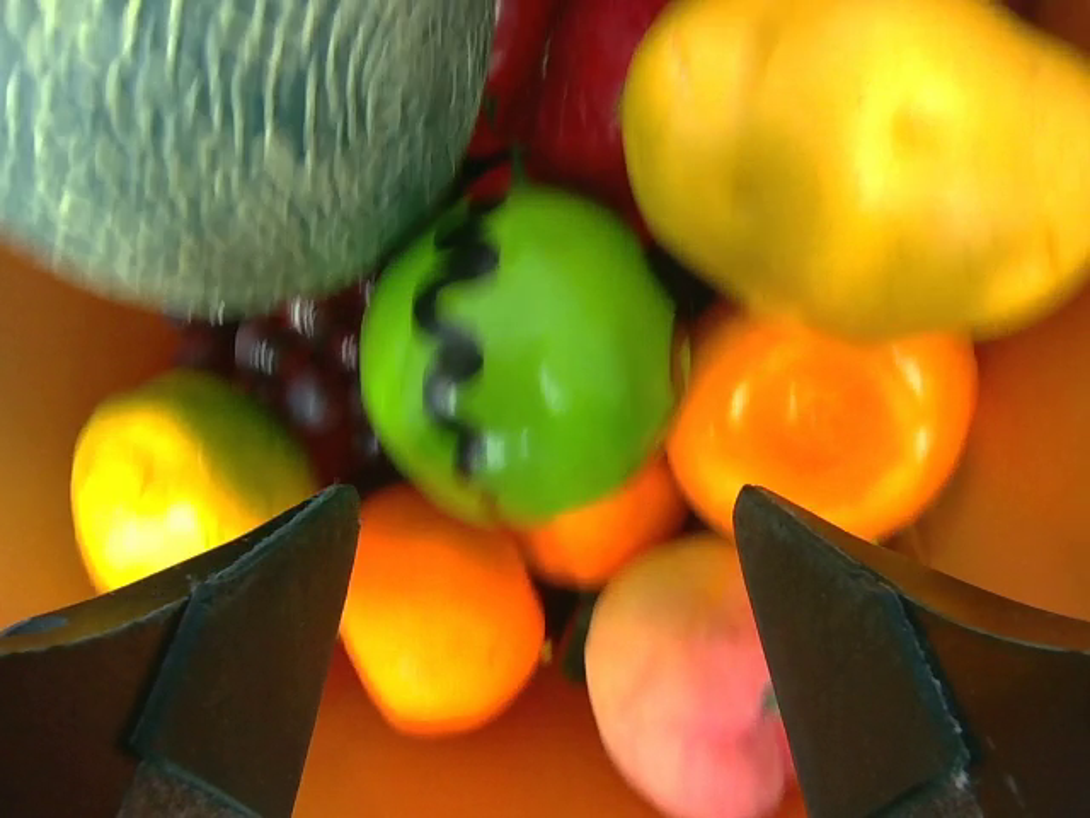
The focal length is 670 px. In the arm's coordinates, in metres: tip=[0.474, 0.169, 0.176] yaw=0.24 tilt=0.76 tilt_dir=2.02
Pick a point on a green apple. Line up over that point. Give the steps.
Green apple: at (528, 367)
Going straight down, the gripper lands at: (545, 501)
Gap right in the picture ≈ -0.002 m
Gap up in the picture ≈ 0.031 m
Picture right, in the arm's axes = (cos(yaw), sin(yaw)) = (cos(0.24), sin(0.24)) = (0.971, 0.238)
Picture up, in the arm's axes = (-sin(yaw), cos(yaw)) = (-0.238, 0.971)
Move = gap right · picture right + gap up · picture up = -0.002 · (0.971, 0.238) + 0.031 · (-0.238, 0.971) = (-0.009, 0.030) m
Target = tip + move = (0.474, 0.169) + (-0.009, 0.030) = (0.465, 0.199) m
Length of the move = √((-0.009)² + 0.030²) = 0.031 m
Already lined up (within 0.02 m)? 0.031 ≥ 0.02, so no
